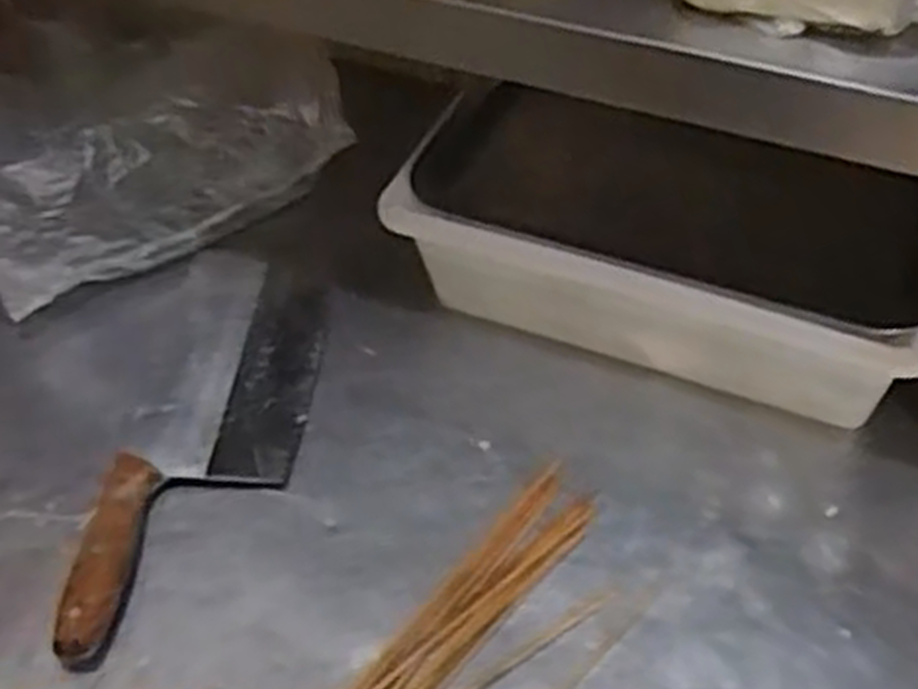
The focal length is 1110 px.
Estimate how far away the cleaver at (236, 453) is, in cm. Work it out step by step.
Opposite edges: (326, 317), (52, 652)
True span ≈ 26.4 cm
Span in the image = √((326 − 52)² + (652 − 317)²) = 433 px
Depth = focal length × true span ÷ span in the image = 1110 × 26.4 ÷ 433 = 67.7 cm
